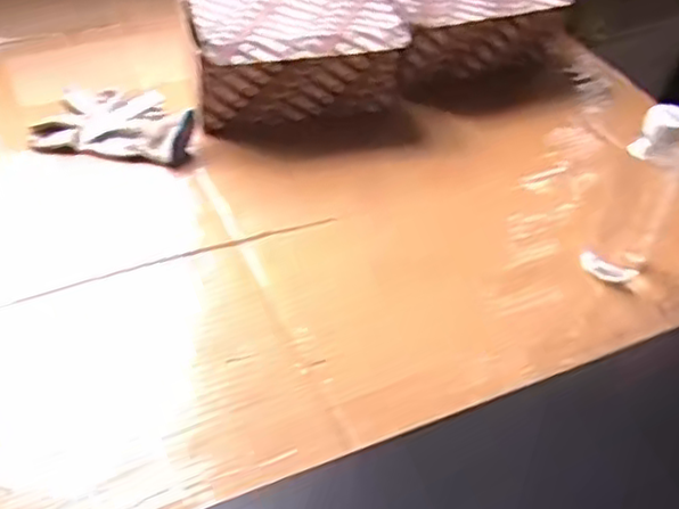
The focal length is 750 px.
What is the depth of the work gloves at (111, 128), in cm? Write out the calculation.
Edge pixels: (30, 126), (189, 144)
Physical span ≈ 17.7 cm
Span in pixels = √((189 − 30)² + (144 − 126)²) = 160 px
Distance from the camera = focal length × physical span / span in pixels = 750 × 17.7 / 160 = 83.0 cm
